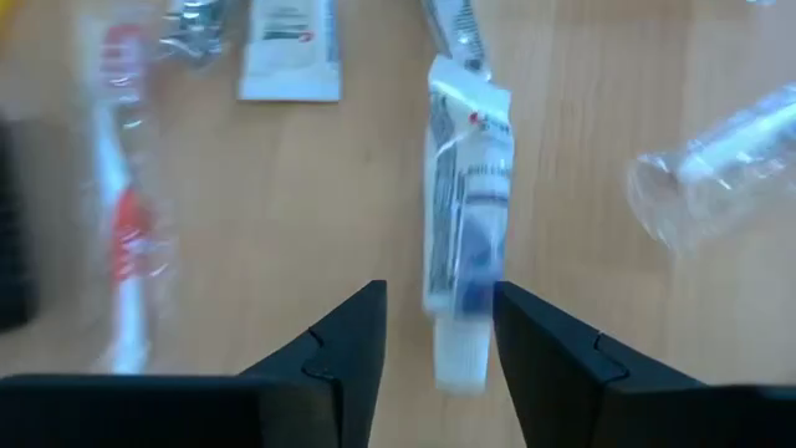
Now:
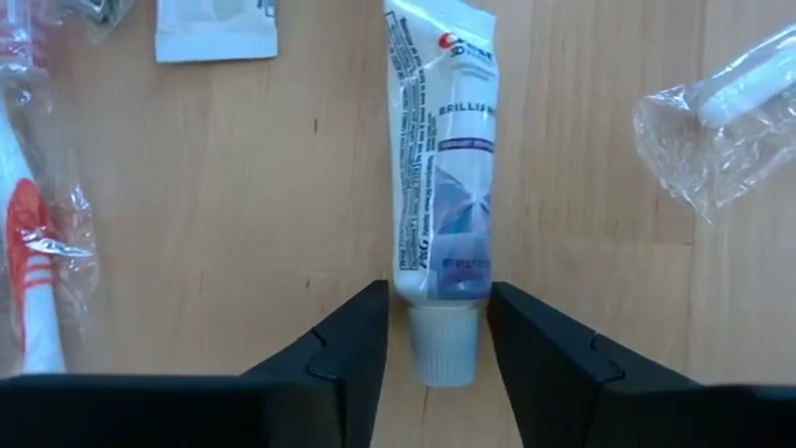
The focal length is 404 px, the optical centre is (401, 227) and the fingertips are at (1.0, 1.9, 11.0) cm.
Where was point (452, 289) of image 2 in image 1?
[473, 309]
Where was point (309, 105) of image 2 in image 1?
[363, 144]
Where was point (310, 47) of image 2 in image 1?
[366, 99]
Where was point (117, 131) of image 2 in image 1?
[203, 153]
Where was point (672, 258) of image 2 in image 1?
[651, 285]
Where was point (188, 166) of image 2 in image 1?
[259, 186]
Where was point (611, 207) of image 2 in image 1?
[603, 244]
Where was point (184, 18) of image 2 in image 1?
[267, 65]
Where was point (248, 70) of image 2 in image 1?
[316, 110]
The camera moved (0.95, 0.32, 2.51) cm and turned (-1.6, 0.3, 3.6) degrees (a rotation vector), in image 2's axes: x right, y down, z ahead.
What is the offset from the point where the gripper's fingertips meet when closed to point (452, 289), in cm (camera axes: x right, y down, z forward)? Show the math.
In image 1: (473, 309)
Lens distortion: small
Without the rotation = (473, 309) rotated by (1.6, -0.3, -3.6) degrees = (475, 293)
Shift in x = 475 - 452 = 23 px
Pixels from centre = 475 - 401 = 74 px
Depth = (focal length * move right - pixels from centre * move ahead) / shift = (404 * 0.95 - 74 * 2.51) / 23 = (383.8 - 185.74) / 23 = 198.06 / 23 = 8.6 cm
Right of the camera = (x - centre x) * depth / focal length = (452 - 401) * 8.6 / 404 = 1.1 cm
Down from the camera = (y - centre y) * depth / focal length = (289 - 227) * 8.6 / 404 = 1.3 cm
From the fingertips = (right, down, depth) - fingertips = (1.1, 1.3, 8.6) - (1.0, 1.9, 11.0) = (0.1, -0.6, -2.4) cm
Between the fingers? maybe
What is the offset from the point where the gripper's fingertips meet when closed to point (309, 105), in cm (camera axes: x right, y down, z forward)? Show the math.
In image 1: (363, 144)
Lens distortion: small
Without the rotation = (363, 144) rotated by (1.6, -0.3, -3.6) degrees = (355, 135)
Shift in x = 355 - 309 = 46 px
Pixels from centre = 355 - 401 = -46 px
Depth = (focal length * move right - pixels from centre * move ahead) / shift = (404 * 0.95 - (-46) * 2.51) / 46 = (383.8 - (-115.46)) / 46 = 499.26 / 46 = 10.9 cm
Right of the camera = (x - centre x) * depth / focal length = (309 - 401) * 10.9 / 404 = -2.5 cm
Down from the camera = (y - centre y) * depth / focal length = (105 - 227) * 10.9 / 404 = -3.3 cm
From the fingertips = (right, down, depth) - fingertips = (-2.5, -3.3, 10.9) - (1.0, 1.9, 11.0) = (-3.5, -5.2, -0.1) cm
Between the fingers? no
